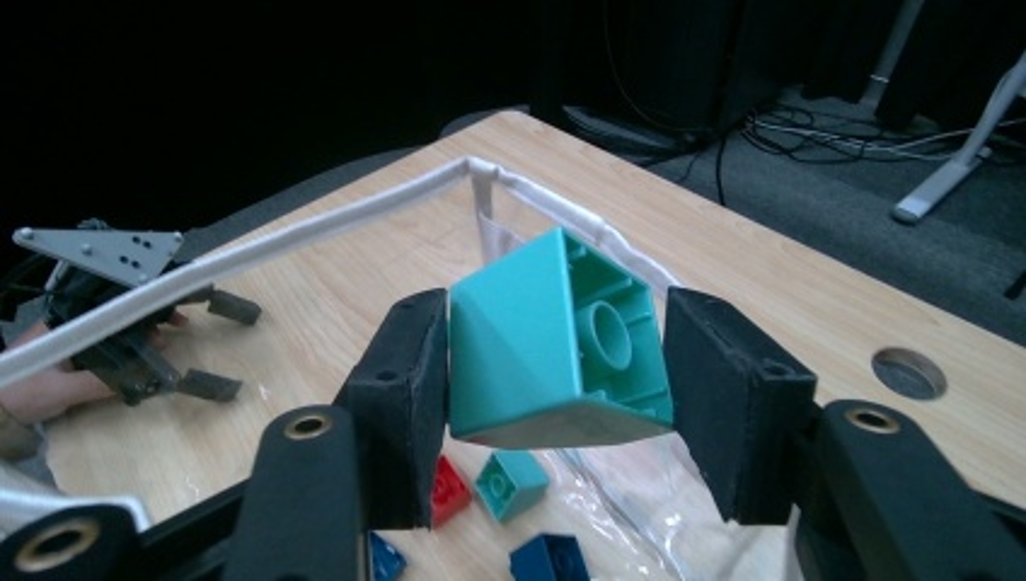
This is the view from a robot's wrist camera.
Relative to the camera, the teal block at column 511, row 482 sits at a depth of 33.0 centimetres.
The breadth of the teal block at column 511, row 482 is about 4.3 centimetres.
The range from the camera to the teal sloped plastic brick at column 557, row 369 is 8.0 centimetres.
